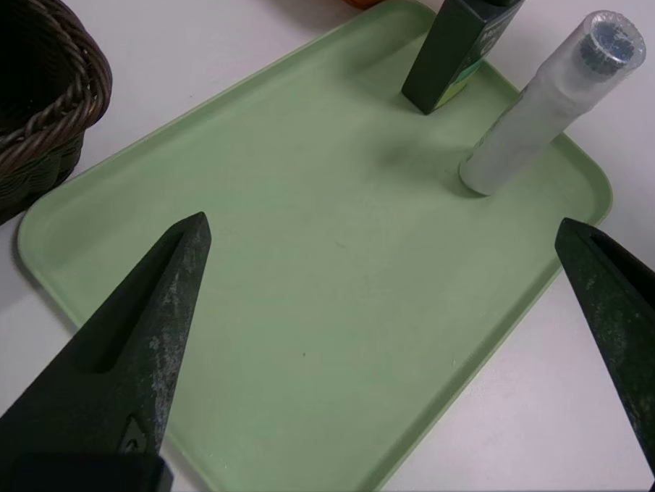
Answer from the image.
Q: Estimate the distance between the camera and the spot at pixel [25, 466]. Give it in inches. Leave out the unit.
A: 2.4
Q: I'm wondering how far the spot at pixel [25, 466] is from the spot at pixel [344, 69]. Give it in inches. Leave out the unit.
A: 14.8
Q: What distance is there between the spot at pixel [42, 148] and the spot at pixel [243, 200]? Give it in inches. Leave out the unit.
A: 5.3
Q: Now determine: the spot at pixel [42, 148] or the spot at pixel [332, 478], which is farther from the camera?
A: spot at pixel [332, 478]
